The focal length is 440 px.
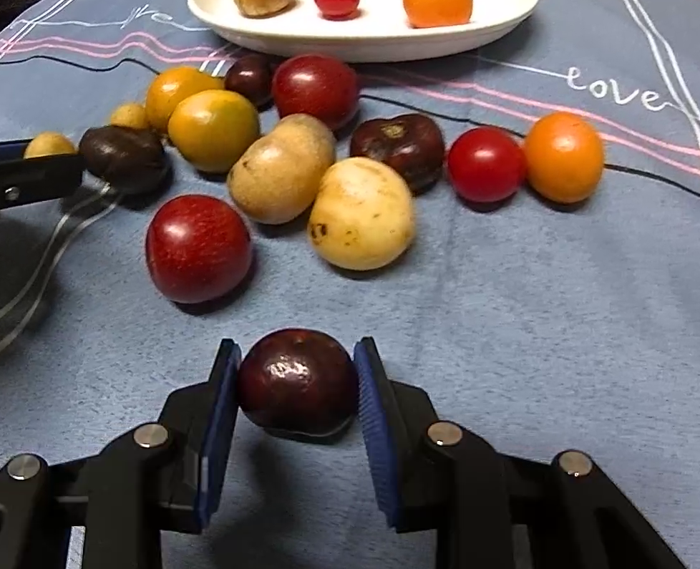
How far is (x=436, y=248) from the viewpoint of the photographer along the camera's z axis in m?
0.165

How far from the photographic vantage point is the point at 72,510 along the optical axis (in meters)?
0.060

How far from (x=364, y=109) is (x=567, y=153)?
0.106m

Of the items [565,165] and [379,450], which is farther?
[565,165]

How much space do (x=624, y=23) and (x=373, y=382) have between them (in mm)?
349

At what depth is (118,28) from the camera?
30.3 centimetres

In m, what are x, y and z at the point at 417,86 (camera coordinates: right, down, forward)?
(0.039, -0.106, 0.221)

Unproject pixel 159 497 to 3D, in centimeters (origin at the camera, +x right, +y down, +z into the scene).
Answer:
(-3.1, 3.8, 6.5)

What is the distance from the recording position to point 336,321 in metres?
0.150

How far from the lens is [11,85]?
0.267m

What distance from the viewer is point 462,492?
6.6cm

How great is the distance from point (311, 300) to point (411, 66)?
0.161m

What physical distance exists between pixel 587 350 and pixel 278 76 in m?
0.172

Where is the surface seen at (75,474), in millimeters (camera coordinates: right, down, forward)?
(-50, 38, 66)

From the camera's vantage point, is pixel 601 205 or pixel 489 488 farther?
pixel 601 205

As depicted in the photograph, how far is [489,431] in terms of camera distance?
0.125m

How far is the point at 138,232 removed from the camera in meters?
0.174

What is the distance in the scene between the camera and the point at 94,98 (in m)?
0.241

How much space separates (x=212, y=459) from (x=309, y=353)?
40 mm

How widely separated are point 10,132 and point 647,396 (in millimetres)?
386

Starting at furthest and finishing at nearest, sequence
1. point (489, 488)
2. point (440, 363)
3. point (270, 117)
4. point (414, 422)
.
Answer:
point (270, 117) → point (440, 363) → point (414, 422) → point (489, 488)

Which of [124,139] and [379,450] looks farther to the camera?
[124,139]

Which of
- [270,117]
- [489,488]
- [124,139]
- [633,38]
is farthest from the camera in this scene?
[633,38]
